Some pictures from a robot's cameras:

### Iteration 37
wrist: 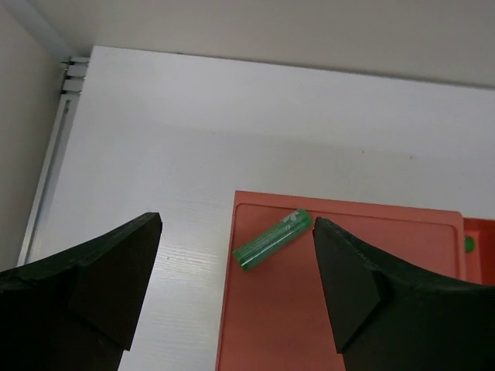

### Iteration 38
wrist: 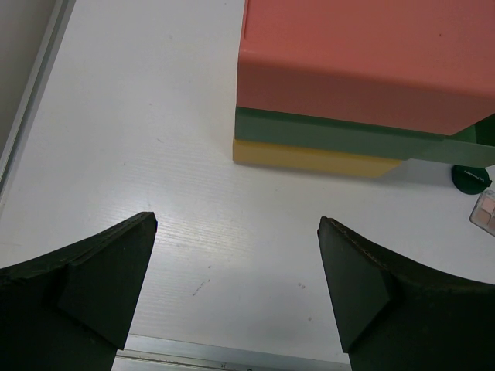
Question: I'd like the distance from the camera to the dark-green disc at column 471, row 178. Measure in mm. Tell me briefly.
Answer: It's 422 mm away.

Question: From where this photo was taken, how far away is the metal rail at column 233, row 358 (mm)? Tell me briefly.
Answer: The camera is 356 mm from the metal rail at column 233, row 358.

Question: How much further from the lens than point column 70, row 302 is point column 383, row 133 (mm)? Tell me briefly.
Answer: Just about 198 mm.

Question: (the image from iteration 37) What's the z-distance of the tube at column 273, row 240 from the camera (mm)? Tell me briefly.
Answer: Somewhere near 240 mm.

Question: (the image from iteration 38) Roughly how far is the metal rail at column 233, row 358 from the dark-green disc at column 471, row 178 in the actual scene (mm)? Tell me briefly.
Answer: About 402 mm.

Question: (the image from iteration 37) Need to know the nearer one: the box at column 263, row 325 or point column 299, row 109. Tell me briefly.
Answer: The nearer one is the box at column 263, row 325.

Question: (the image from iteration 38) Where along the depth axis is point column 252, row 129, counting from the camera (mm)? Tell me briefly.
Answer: About 297 mm from the camera.

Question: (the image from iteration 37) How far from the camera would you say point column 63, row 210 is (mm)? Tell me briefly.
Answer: It's about 469 mm away.

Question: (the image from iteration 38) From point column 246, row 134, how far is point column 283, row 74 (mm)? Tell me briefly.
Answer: Somewhere around 104 mm.

